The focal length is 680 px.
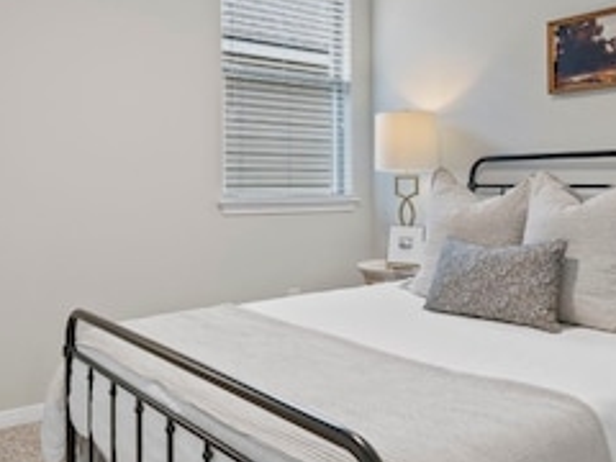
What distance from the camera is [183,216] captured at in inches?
142

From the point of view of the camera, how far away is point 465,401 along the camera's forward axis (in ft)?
4.95

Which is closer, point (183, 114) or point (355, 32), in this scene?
point (183, 114)

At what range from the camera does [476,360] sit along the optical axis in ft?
6.20

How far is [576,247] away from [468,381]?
2.84 ft

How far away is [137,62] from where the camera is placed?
11.2 feet

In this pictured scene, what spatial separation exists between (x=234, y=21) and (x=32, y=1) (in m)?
1.09

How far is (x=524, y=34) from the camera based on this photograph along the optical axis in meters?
3.40

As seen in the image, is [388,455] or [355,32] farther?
[355,32]

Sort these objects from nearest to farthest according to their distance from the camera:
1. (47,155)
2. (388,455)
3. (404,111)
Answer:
(388,455)
(47,155)
(404,111)

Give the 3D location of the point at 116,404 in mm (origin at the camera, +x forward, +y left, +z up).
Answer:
(2036, 544, -492)

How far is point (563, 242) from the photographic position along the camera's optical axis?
7.54 feet

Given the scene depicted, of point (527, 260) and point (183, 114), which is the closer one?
point (527, 260)

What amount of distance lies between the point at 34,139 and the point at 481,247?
2.03 meters

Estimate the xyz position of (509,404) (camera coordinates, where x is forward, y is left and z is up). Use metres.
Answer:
(1.49, -0.44, -0.37)

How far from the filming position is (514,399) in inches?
59.7

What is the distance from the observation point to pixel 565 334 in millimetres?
2146

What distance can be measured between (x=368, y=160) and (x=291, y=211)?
0.68 meters

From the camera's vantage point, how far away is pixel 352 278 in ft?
14.2

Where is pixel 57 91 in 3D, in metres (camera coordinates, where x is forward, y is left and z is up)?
(3.18, 1.14, 0.66)

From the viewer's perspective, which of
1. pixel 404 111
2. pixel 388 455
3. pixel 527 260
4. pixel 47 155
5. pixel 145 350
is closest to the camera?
pixel 388 455

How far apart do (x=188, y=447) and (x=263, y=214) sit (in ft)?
7.47

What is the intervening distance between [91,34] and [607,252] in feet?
8.15
